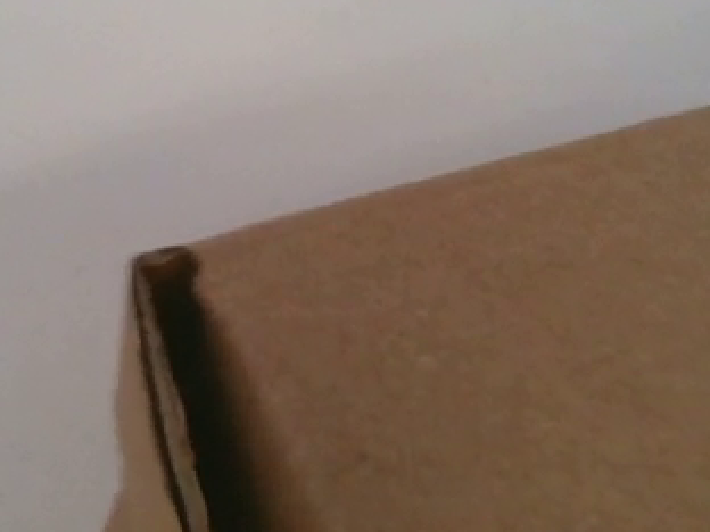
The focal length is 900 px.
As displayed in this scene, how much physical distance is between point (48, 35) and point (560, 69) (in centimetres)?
12.4

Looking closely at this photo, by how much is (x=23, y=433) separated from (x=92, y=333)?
22 millimetres

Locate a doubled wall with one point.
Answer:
(190, 492)

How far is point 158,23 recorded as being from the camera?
0.202m

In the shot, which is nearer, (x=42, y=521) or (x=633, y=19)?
(x=42, y=521)

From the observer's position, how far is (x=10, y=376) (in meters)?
0.151

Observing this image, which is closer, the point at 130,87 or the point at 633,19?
the point at 130,87

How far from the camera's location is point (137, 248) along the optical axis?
0.171 metres

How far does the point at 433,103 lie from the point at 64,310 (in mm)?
99

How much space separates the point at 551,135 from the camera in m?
0.215

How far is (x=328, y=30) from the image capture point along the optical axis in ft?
0.707

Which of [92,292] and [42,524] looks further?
[92,292]

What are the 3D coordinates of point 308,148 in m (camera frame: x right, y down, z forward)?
(-0.011, -0.026, 0.195)

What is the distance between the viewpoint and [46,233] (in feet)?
0.549

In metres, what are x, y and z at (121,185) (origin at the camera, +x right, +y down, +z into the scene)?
(-0.048, -0.016, 0.177)

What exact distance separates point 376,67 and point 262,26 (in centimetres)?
2.9

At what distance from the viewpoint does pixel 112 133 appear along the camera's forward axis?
18.3 cm

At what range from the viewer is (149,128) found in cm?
18.7
